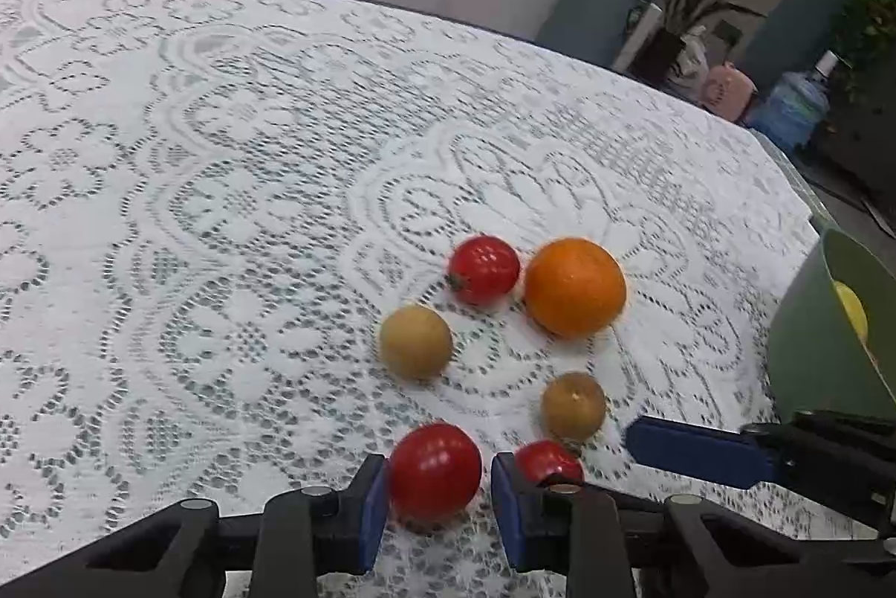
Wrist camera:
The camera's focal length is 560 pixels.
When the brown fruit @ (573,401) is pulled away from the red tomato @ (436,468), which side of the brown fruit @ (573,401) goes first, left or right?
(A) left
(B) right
B
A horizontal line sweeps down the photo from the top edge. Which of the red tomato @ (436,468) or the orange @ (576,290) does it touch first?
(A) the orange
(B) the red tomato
A
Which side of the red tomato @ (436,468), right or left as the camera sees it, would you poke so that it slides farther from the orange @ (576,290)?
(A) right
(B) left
A
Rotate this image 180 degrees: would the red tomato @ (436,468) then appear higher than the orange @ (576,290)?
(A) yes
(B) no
A
